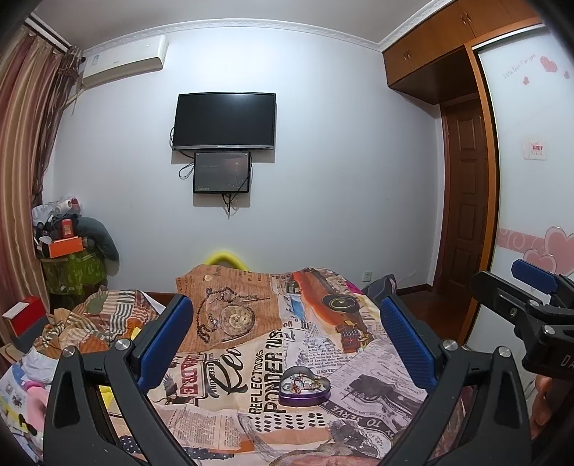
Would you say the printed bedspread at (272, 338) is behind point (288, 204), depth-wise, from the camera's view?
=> No.
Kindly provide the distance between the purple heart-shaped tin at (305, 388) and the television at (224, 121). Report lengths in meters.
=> 1.562 meters.
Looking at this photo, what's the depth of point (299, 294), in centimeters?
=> 95.9 centimeters.
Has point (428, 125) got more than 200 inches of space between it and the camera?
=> No.
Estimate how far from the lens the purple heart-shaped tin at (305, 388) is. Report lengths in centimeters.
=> 35.4 centimeters.
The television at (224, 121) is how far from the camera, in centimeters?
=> 139.2 centimeters.
